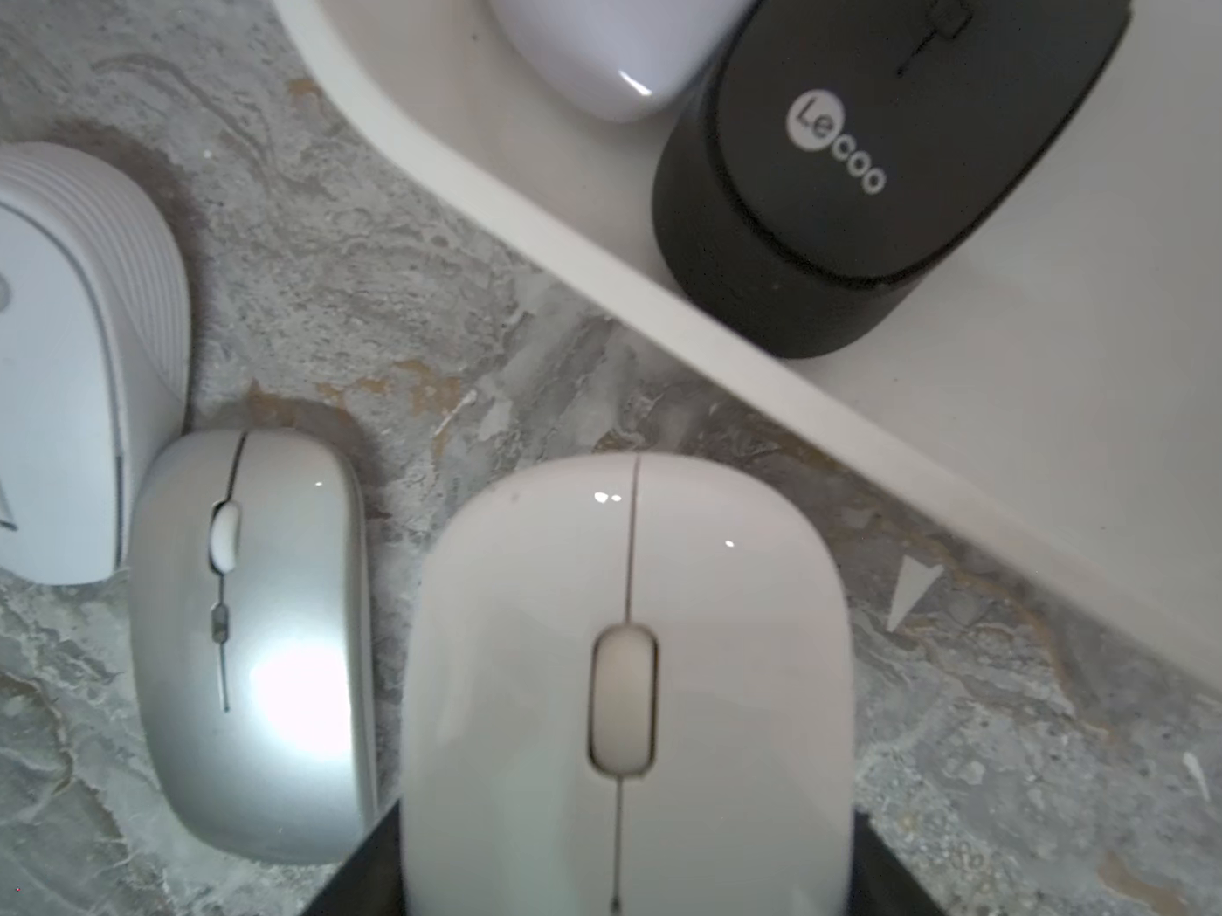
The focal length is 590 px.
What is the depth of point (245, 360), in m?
0.152
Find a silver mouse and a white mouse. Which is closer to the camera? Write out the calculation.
Silver mouse: pixel (248, 561), depth ≈ 13.9 cm
White mouse: pixel (627, 678), depth ≈ 7.0 cm
Comparison: 7.0 < 13.9
Answer: white mouse
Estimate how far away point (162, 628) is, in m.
0.142
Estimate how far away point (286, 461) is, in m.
0.140
